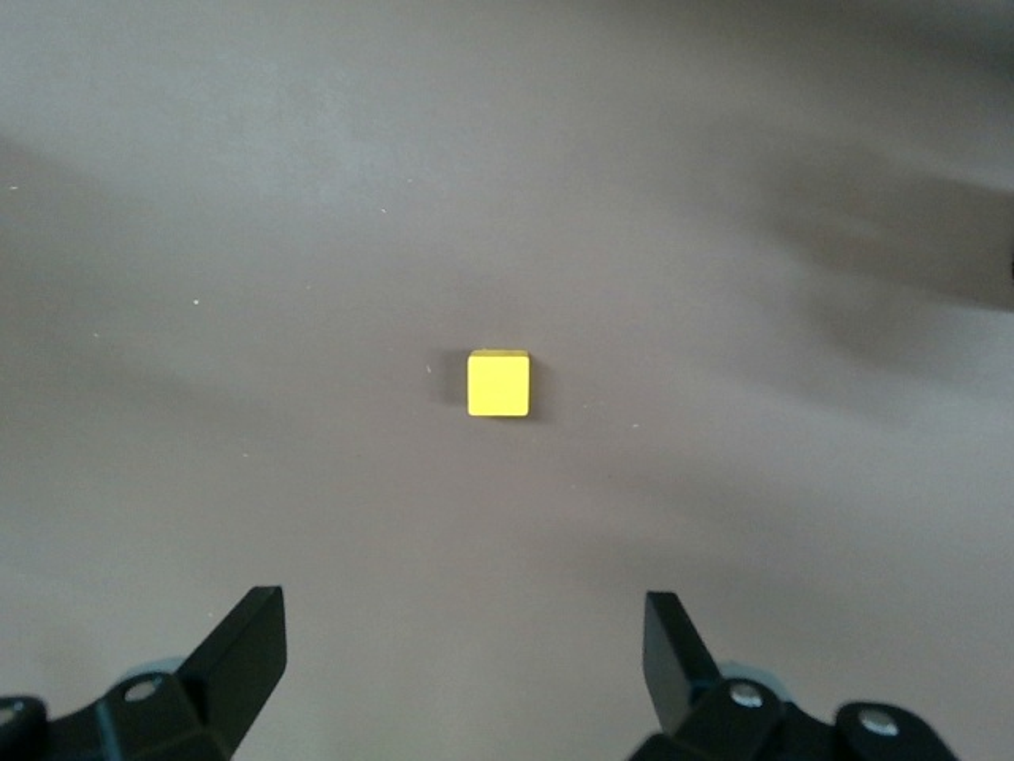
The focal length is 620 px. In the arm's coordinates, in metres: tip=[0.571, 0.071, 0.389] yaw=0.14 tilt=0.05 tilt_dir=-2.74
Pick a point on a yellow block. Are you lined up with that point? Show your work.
Yellow block: at (498, 371)
Spot straight below the gripper: (516, 400)
Offset right in the picture ≈ -0.015 m
Offset up in the picture ≈ 0.024 m
Picture right, in the arm's axes = (cos(yaw), sin(yaw)) = (cos(0.14), sin(0.14)) = (0.990, 0.140)
Picture up, in the arm's axes = (-sin(yaw), cos(yaw)) = (-0.140, 0.990)
Move = offset right × picture right + offset up × picture up = -0.015 × (0.990, 0.140) + 0.024 × (-0.140, 0.990) = (-0.018, 0.022) m
New position = tip + move = (0.571, 0.071) + (-0.018, 0.022) = (0.553, 0.093) m
Length of the move = √((-0.018)² + 0.022²) = 0.028 m
Lined up (within 0.02 m)? 0.028 ≥ 0.02, so no
